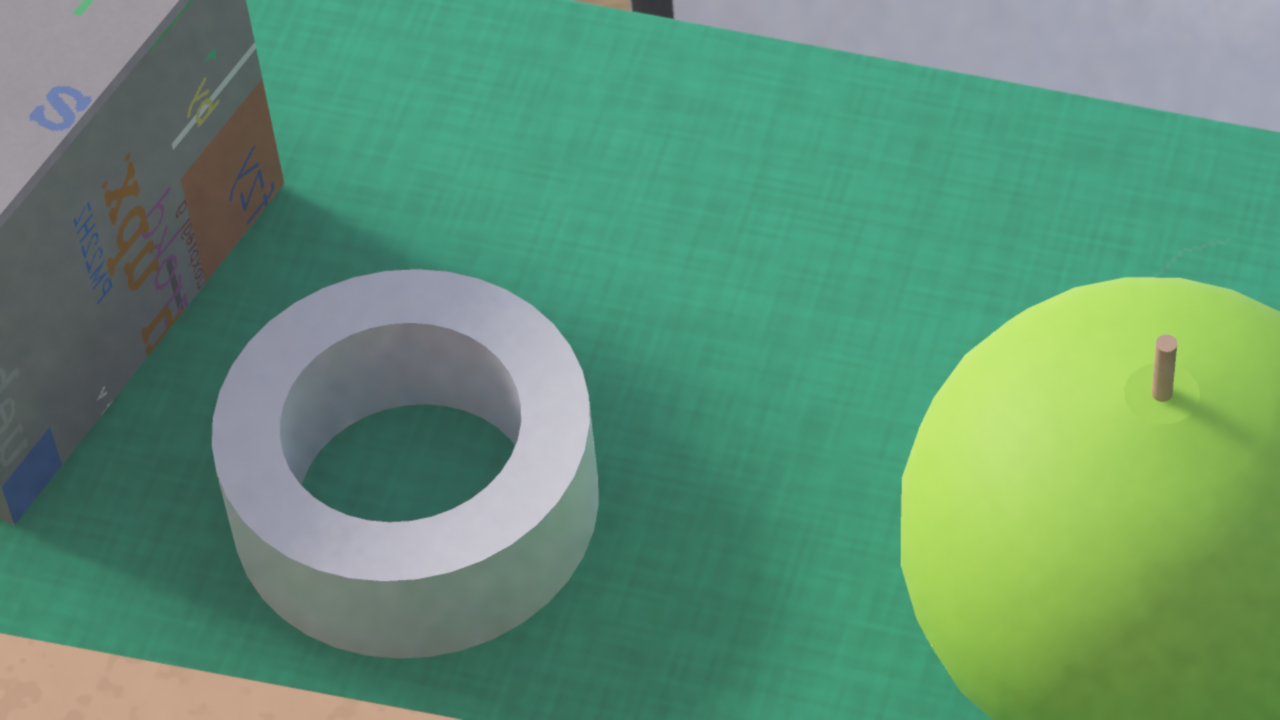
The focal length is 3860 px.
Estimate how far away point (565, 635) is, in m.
0.510
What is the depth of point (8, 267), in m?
0.495
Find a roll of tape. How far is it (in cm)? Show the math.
Position in the image: (375, 369)
Edge pixels: (370, 274), (446, 653)
Size in the image = √((446 - 370)² + (653 - 274)²) = 387 px
Physical size ≈ 5.3 cm
Depth = focal length × physical size / size in the image = 3860 × 5.3 / 387 = 52.9 cm
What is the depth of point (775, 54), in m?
0.567
